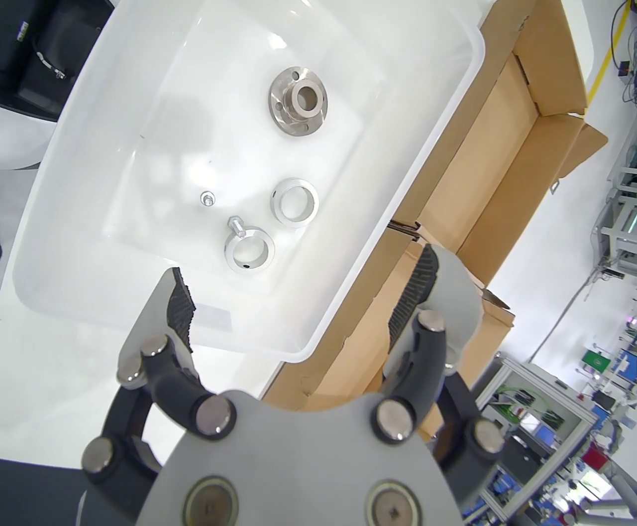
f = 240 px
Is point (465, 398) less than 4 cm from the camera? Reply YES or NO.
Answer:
NO.
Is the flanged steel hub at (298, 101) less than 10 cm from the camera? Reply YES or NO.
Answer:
NO.
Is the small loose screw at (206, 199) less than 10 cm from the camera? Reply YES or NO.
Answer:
NO.
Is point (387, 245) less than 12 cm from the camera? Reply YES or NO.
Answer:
NO.
